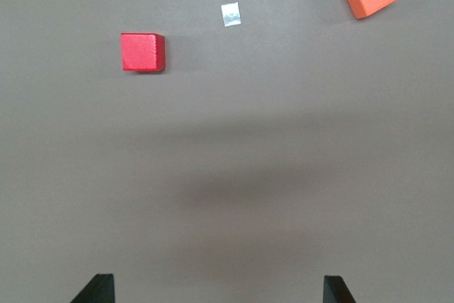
Which vertical rule-of-thirds line is the red cube at x=144, y=52 farther from: left or right? Right
To keep the red cube at x=144, y=52 in view, which half of the photo should you cover, the left or right? Right
